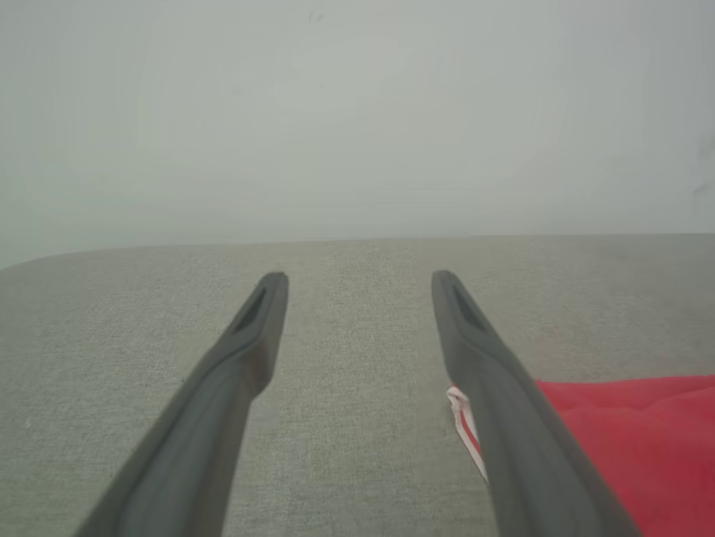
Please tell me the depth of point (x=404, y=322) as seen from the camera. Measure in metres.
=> 0.307 metres
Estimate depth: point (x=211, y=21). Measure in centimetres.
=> 46.3 centimetres
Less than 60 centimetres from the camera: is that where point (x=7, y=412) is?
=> yes
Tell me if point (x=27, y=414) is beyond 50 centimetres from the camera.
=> no
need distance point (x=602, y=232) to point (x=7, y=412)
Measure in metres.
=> 0.847 metres
